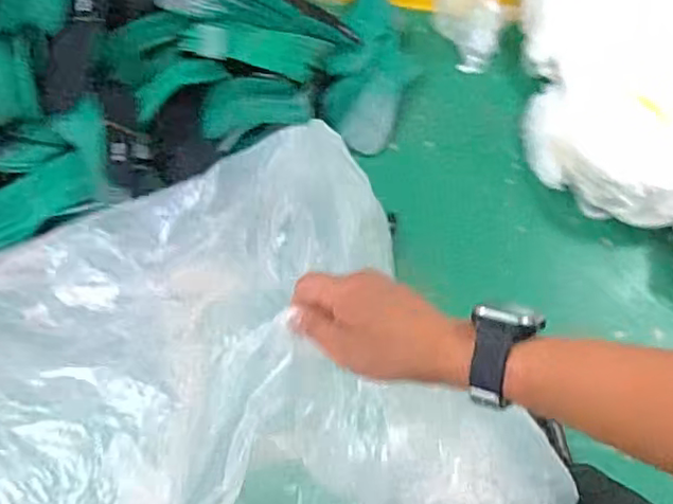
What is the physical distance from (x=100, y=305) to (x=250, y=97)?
818mm

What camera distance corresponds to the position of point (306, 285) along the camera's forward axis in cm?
44.4

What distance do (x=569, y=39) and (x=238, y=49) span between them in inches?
30.42

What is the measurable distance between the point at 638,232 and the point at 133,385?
3.502ft

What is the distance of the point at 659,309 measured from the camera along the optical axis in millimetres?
1303

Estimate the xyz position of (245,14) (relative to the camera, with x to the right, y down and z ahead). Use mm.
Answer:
(-186, -515, 1456)

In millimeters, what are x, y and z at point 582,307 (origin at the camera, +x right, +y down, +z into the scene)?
(552, 125, 1376)

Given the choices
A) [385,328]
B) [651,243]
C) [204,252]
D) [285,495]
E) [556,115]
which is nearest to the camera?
[385,328]

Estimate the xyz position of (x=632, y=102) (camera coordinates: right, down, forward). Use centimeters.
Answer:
(71.1, -36.1, 145.8)

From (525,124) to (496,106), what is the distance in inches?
3.35

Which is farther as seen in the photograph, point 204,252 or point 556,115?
point 556,115

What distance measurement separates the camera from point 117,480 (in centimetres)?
62.4

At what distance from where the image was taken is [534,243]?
140.3 cm

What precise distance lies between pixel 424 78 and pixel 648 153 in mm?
552

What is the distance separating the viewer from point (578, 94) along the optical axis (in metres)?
1.468

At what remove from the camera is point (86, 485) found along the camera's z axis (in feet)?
2.044

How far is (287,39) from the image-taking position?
4.899 feet

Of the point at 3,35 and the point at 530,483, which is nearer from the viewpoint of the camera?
the point at 530,483

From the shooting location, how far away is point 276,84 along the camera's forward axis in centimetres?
149.6

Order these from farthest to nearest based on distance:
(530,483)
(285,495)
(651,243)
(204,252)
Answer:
(651,243) → (204,252) → (285,495) → (530,483)

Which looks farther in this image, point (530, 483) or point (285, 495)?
point (285, 495)

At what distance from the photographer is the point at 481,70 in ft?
5.042

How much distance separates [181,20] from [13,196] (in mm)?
480
